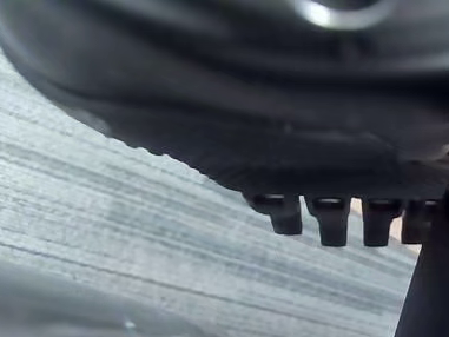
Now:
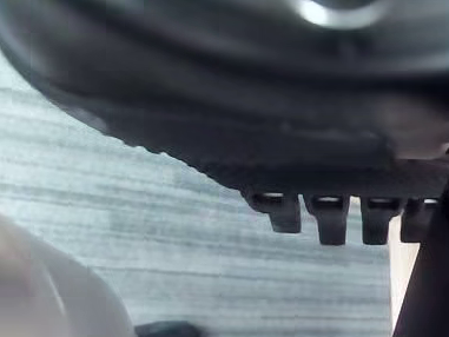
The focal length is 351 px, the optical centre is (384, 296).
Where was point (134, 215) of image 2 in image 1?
[144, 207]
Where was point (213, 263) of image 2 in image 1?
[228, 284]
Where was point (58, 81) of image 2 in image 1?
on the gripper
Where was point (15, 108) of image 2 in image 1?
hidden
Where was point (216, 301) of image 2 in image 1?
[221, 332]
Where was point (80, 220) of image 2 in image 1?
[71, 200]
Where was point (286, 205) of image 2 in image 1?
on the gripper
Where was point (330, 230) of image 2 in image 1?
on the gripper
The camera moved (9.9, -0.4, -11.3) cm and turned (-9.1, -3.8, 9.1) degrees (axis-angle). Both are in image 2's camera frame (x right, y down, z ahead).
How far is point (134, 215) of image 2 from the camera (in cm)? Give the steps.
Same point in image 1: (144, 207)
Lens distortion: small
With the camera's turn undone = (144, 207) rotated by (9.1, 3.8, -9.1) degrees = (152, 189)
Parallax in y = 189 - 215 = -26 px
Pixels from centre = 189 - 296 = -107 px
Depth = (focal length * move down - pixels from centre * move ahead) / parallax = (351 * (-0.4) - (-107) * (-11.3)) / (-26) = (-140.4 - 1209.1) / (-26) = -1349.5 / (-26) = 51.9 cm
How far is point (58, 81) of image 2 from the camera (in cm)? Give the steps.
Same point in image 1: it moves with the camera, so can't triangulate
Depth by eye ~ 4.0 cm
